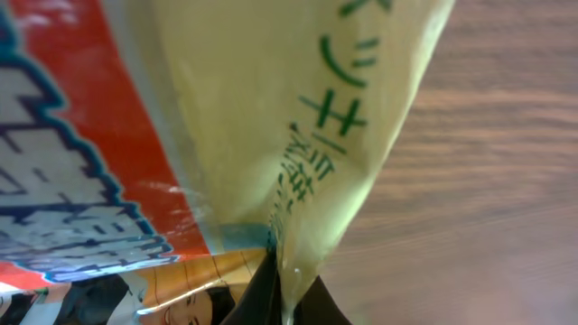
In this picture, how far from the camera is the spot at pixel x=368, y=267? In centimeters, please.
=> 17.5
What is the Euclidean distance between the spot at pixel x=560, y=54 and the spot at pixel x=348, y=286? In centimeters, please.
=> 15.5
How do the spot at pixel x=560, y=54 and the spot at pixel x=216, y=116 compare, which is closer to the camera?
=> spot at pixel x=216, y=116
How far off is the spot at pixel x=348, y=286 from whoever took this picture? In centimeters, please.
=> 18.5
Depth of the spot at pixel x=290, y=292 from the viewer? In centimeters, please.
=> 7.4
